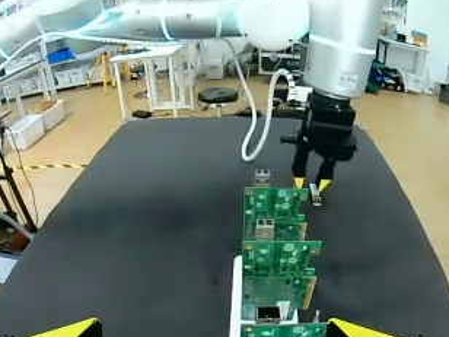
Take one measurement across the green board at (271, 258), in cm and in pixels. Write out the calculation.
Actual size ≈ 5.6 cm
Endpoints: (242, 258), (308, 258)
Size in pixels = 308 - 242 = 66 px
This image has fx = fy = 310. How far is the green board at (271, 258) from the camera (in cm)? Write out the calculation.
Depth = focal length * actual size / size in pixels = 310 * 5.6 / 66 = 26.3 cm
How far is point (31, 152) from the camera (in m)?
2.430
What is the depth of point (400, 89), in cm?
340.1
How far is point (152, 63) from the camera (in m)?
2.525
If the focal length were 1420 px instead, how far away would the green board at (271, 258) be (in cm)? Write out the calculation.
Depth = focal length * actual size / size in pixels = 1420 * 5.6 / 66 = 120.5 cm
